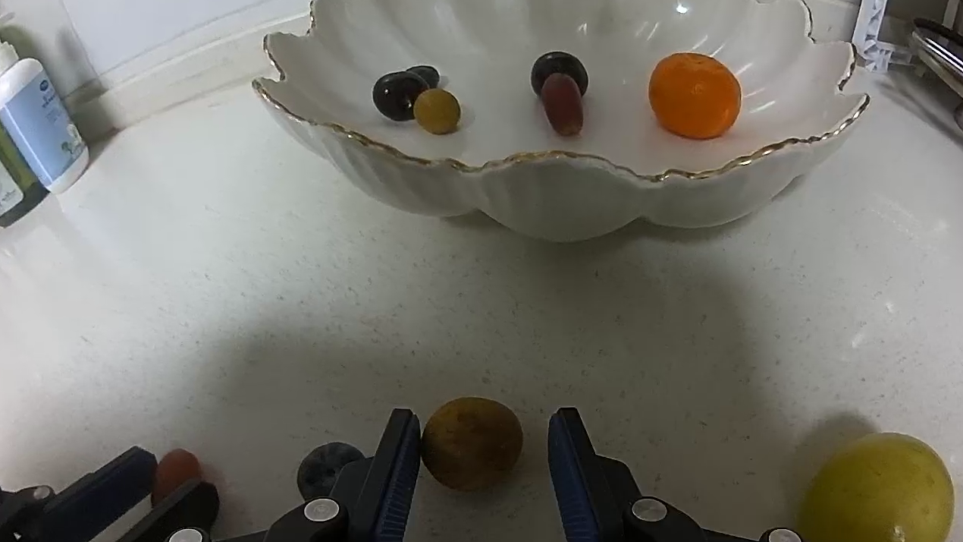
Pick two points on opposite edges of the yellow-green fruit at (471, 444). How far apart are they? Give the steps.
Physical size ≈ 2.5 cm
Opposite edges: (471, 397), (471, 490)
Size in the image = 490 − 397 = 93 px
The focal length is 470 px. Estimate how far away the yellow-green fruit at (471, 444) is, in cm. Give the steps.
Depth = focal length × physical size / size in the image = 470 × 2.5 / 93 = 12.6 cm
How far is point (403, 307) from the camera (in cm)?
17.0
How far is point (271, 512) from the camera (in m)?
0.127
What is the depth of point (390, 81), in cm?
21.7
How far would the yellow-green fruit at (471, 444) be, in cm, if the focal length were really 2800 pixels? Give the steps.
Depth = focal length × physical size / size in the image = 2800 × 2.5 / 93 = 75.3 cm
